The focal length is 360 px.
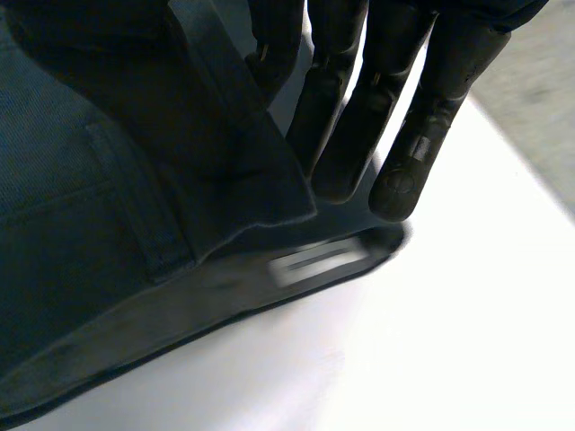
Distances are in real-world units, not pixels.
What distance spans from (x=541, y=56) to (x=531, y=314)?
16.18 inches

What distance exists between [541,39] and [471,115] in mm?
141

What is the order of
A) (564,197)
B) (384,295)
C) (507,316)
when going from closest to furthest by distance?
(384,295) → (507,316) → (564,197)

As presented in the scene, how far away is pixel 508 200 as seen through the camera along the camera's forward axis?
1.501 ft

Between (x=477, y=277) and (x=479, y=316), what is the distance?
1.61 inches

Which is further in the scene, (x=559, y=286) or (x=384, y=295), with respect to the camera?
(x=559, y=286)

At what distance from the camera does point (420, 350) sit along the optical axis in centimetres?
24.2

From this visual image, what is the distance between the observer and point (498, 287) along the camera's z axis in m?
0.331

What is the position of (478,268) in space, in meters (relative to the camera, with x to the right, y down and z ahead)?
(0.181, 0.053, 0.328)

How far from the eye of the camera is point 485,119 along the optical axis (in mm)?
582

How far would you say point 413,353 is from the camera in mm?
237

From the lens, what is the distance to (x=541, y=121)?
1.808 ft

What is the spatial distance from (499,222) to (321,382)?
1.034ft

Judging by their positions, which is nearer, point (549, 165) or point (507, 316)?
point (507, 316)

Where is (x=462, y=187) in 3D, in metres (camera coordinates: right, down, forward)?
(0.204, -0.029, 0.404)

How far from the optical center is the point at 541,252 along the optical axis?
42.6 cm

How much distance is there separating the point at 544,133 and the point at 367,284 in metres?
0.498

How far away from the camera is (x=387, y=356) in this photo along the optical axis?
0.743 feet

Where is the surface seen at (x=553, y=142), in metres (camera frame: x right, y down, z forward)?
(0.421, -0.110, 0.547)

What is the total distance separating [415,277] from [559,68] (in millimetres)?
470

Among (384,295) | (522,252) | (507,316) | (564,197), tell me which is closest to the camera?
(384,295)

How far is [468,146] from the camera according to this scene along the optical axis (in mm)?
481
